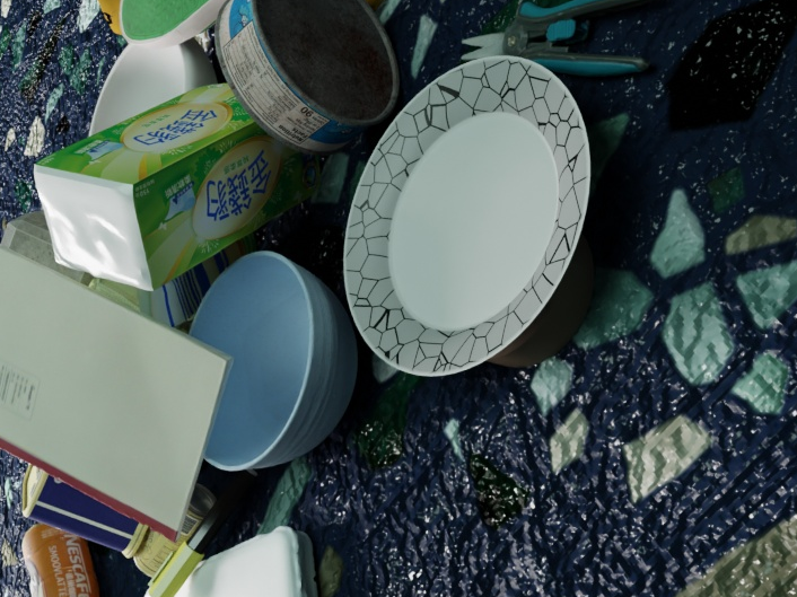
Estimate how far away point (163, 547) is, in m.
0.810
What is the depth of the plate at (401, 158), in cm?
60.5
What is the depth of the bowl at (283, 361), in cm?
72.2
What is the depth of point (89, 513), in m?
0.832
